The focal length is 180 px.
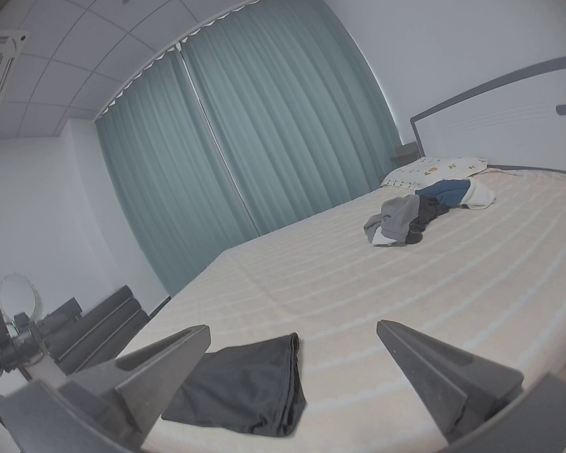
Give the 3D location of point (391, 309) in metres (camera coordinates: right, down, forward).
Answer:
(0.218, 0.165, 0.312)

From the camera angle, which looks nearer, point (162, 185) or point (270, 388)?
point (270, 388)

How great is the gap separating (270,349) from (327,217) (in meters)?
1.011

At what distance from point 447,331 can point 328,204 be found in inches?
63.01

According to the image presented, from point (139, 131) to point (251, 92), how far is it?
1426mm

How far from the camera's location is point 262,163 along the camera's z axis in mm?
1718

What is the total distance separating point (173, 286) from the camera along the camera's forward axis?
2173mm

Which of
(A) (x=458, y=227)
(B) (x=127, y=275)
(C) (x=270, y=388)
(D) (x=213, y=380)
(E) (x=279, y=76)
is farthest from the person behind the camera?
(B) (x=127, y=275)

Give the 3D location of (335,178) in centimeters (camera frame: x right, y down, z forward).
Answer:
(50.1, -45.4, 168.6)

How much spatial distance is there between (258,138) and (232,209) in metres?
0.752

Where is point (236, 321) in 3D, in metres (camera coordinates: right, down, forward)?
(-0.142, 0.286, 0.511)

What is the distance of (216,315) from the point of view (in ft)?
1.927

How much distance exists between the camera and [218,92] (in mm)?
1575

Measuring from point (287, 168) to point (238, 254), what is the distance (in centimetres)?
93.2

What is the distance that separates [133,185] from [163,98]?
1.092m

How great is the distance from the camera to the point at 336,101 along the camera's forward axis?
4.952 ft

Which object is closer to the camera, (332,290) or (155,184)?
(332,290)

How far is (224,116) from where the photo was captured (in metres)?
1.634

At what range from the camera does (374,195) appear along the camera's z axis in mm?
1214

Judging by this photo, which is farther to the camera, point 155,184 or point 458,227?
point 155,184

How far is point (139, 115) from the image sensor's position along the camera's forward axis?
1688 millimetres

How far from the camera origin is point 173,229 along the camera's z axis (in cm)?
197.1

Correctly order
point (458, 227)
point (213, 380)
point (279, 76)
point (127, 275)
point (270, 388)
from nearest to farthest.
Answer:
point (270, 388), point (213, 380), point (458, 227), point (279, 76), point (127, 275)
